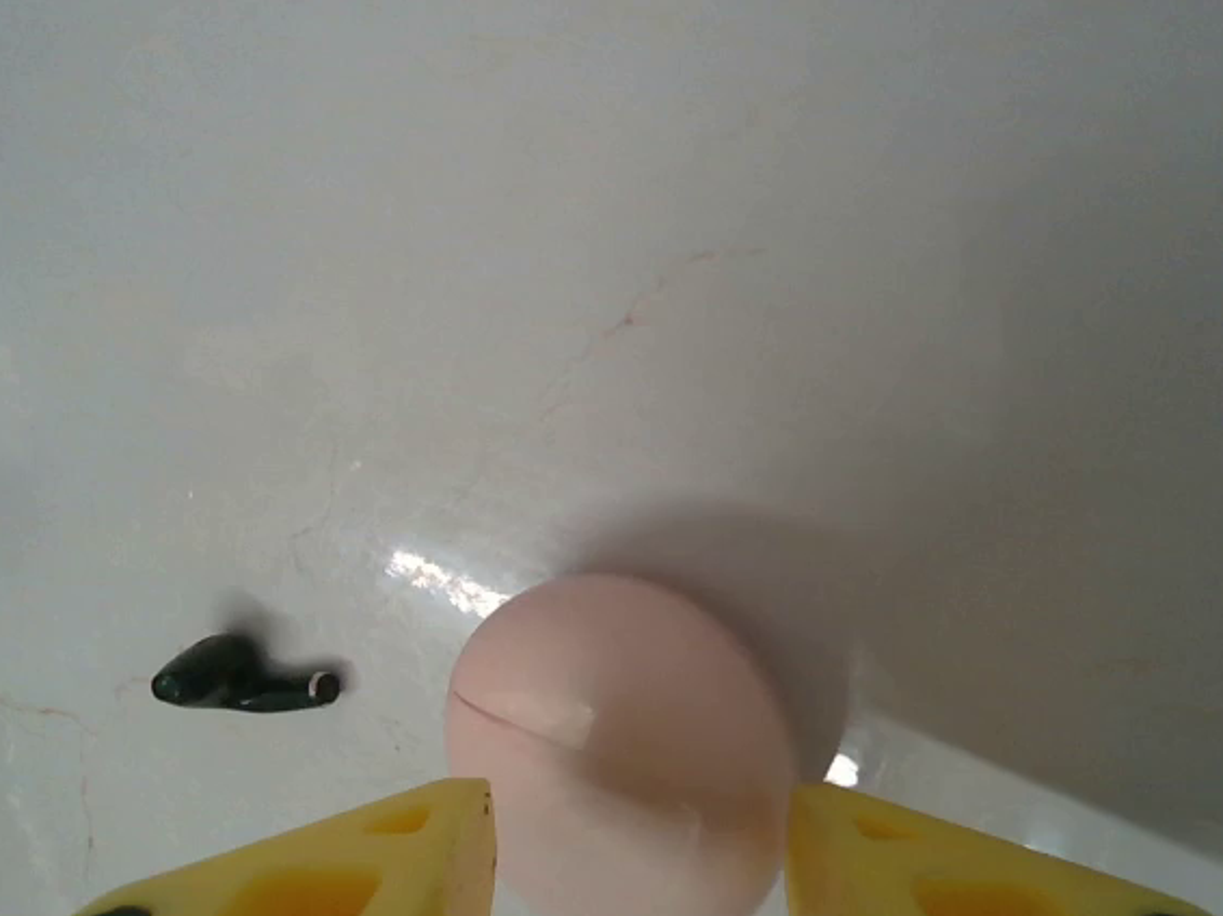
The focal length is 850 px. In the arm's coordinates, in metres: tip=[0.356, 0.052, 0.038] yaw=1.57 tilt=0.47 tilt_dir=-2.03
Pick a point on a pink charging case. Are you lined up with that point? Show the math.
Pink charging case: at (623, 757)
Going straight down, the gripper lands at: (654, 801)
Gap right in the picture: about -0.005 m
Gap up in the picture: about 0.005 m
Picture right, in the arm's axes = (cos(yaw), sin(yaw)) = (cos(1.57), sin(1.57)) = (0.001, 1.000)
Picture up, in the arm's axes = (-sin(yaw), cos(yaw)) = (-1.000, 0.001)
Move = gap right * picture right + gap up * picture up = -0.005 * (0.001, 1.000) + 0.005 * (-1.000, 0.001) = (-0.005, -0.005) m
New position = tip + move = (0.356, 0.052) + (-0.005, -0.005) = (0.351, 0.047) m
Distance to move = sqrt((-0.005)^2 + (-0.005)^2) = 0.007 m
Lined up (within 0.02 m)? 0.007 < 0.02, so yes
